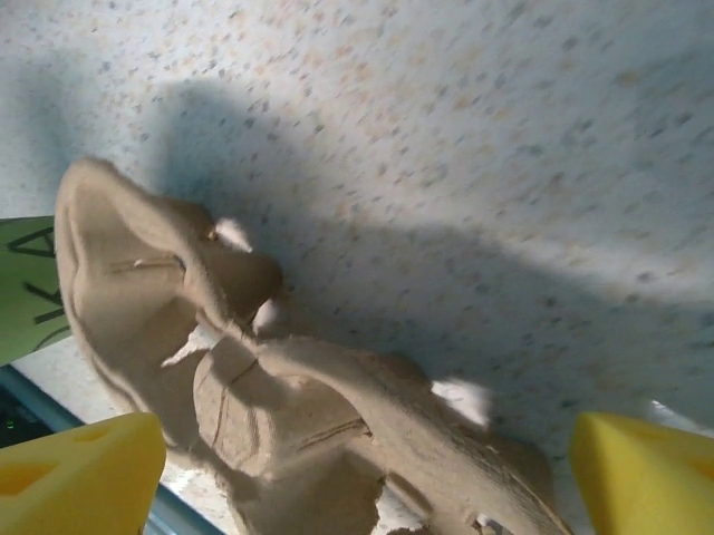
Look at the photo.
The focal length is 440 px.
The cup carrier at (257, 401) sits 122 millimeters from the camera.
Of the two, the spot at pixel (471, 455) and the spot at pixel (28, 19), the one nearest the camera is the spot at pixel (471, 455).
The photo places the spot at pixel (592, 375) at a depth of 107 millimeters.
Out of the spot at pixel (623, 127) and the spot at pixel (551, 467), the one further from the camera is the spot at pixel (551, 467).
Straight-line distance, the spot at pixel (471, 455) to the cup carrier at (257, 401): 61 millimeters.
